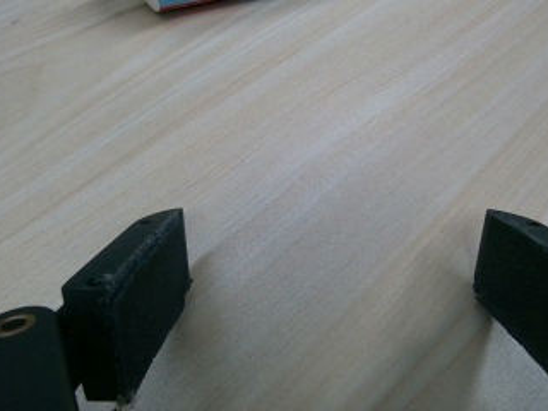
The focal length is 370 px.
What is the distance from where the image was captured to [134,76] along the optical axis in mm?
146

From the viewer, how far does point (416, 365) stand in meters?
0.09

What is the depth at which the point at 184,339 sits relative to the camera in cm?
9.8

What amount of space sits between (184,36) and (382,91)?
0.09 meters

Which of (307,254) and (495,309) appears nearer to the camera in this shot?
(495,309)

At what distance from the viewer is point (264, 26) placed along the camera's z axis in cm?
15.7

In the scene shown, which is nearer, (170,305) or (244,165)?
(170,305)

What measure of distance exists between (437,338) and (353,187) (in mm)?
50

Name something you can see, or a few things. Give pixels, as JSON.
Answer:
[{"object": "tube", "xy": [185, 4]}]

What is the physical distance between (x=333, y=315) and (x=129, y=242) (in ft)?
0.18

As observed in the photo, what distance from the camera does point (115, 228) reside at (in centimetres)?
11.5

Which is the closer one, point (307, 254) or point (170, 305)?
point (170, 305)

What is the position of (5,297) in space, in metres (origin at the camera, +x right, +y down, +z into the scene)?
(-0.074, 0.025, 0.107)

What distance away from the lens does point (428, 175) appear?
0.12 m

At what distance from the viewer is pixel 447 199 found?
0.372 ft

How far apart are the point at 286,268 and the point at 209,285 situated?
22 mm

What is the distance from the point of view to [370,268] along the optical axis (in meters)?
0.10

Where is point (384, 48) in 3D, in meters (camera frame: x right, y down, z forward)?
(0.045, -0.064, 0.147)
